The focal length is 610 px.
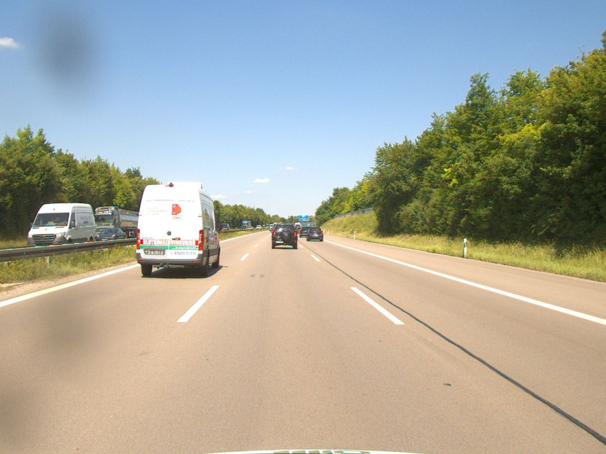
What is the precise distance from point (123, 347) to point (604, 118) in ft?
75.9

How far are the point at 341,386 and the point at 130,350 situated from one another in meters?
2.95

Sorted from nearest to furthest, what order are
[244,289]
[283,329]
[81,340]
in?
[81,340] < [283,329] < [244,289]

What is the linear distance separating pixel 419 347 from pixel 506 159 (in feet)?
93.3

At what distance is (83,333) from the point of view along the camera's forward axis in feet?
28.1

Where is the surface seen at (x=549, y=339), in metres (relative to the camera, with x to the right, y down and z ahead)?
(3.43, 1.49, 8.60)

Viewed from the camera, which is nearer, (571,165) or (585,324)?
(585,324)

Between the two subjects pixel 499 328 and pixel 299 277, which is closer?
pixel 499 328

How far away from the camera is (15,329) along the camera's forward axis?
8767 millimetres

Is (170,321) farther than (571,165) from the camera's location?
No

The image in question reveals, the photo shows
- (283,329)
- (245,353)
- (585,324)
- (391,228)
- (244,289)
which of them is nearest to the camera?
(245,353)

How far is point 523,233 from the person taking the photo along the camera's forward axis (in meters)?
34.5

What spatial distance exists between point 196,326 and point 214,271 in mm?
10754

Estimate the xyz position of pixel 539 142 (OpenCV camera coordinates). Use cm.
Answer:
(1227, -420, 3208)

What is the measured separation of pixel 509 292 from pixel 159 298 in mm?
8359

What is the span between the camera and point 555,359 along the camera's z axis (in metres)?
7.30

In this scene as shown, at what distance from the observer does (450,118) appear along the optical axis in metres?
50.2

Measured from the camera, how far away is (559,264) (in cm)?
2338

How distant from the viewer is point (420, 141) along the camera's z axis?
206 ft

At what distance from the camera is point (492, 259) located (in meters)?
29.6

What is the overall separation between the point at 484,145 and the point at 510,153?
6496mm

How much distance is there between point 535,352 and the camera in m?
7.69

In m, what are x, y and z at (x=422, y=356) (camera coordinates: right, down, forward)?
(1.41, 1.47, 7.32)
